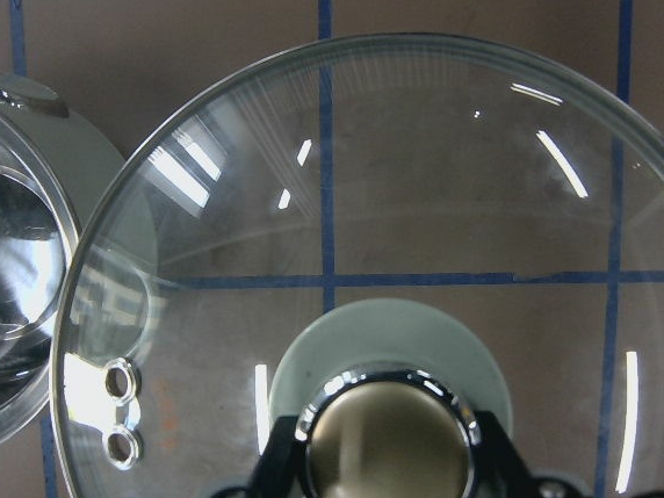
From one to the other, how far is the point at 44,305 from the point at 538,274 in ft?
1.270

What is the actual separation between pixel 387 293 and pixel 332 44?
0.281 metres

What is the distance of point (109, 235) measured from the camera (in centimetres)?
20.4

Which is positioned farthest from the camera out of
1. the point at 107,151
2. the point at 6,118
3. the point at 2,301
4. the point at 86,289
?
the point at 2,301

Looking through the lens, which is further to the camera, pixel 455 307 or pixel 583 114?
pixel 455 307

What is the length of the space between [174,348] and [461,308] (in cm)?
27.5

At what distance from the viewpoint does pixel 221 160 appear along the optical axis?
213 millimetres

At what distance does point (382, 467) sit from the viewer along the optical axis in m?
0.129

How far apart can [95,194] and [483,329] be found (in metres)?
0.311

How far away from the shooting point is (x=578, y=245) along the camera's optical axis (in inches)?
16.92

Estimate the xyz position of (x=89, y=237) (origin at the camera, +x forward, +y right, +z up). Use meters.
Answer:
(0.200, -0.089, 0.004)

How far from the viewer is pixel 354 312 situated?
154 mm

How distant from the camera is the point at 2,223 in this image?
1.318ft

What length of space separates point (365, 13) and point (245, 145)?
0.256m

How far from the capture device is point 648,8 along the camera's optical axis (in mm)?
410

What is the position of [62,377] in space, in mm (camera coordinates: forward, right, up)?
(202, -100, -48)

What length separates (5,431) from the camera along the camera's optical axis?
0.322m

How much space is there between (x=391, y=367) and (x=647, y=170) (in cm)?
11.9

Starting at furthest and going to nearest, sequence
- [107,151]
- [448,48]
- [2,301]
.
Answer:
[2,301] → [107,151] → [448,48]

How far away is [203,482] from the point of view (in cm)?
22.2

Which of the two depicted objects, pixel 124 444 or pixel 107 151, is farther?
pixel 107 151

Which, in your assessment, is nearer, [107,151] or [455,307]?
[107,151]

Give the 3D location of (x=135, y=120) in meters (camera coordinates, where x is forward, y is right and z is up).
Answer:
(0.430, -0.157, 0.103)
